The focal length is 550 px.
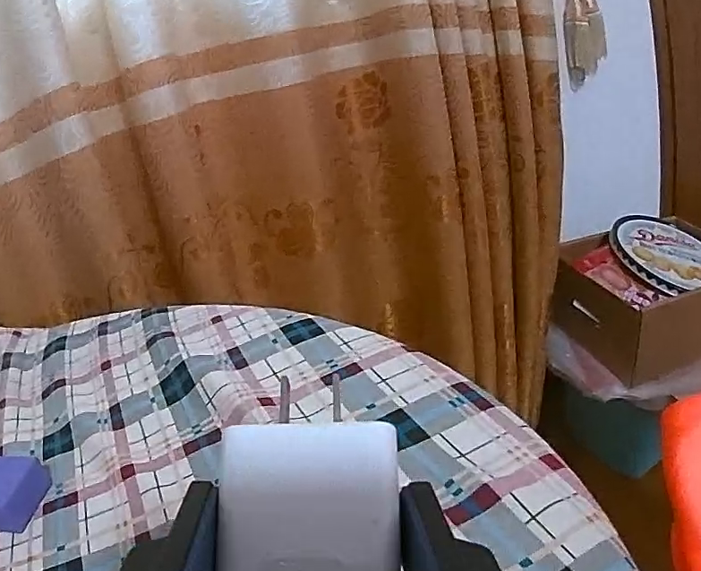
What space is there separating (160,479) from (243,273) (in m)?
0.46

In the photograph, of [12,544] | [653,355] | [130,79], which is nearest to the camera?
[12,544]

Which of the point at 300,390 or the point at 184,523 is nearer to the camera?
the point at 184,523

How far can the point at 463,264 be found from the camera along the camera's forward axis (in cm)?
73.1

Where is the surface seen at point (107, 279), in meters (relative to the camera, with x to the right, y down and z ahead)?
(-0.251, -0.011, 0.535)

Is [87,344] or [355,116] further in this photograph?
[355,116]

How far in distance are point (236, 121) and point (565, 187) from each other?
2.100 ft

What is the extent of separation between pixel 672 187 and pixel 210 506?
4.355 feet

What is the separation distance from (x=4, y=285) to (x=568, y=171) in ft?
3.06

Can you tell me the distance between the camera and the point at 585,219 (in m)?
1.02

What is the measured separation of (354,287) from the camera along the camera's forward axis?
30.68 inches

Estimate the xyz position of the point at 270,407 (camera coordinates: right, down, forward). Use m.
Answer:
(-0.038, 0.058, 0.255)

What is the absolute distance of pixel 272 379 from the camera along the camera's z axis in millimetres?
283

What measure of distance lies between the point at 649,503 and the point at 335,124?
0.81 meters

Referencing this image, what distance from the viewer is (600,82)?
93.8cm

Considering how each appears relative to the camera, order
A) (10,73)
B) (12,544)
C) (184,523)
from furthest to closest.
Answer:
1. (10,73)
2. (12,544)
3. (184,523)

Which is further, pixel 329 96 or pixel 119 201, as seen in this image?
pixel 329 96

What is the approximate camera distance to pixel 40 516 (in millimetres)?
220

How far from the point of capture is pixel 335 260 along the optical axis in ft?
2.43

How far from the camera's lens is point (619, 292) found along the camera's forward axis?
79.8 cm

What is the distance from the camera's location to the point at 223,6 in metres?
0.57

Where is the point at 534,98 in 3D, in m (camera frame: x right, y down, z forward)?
(0.254, -0.261, 0.698)

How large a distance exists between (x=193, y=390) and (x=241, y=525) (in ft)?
0.65
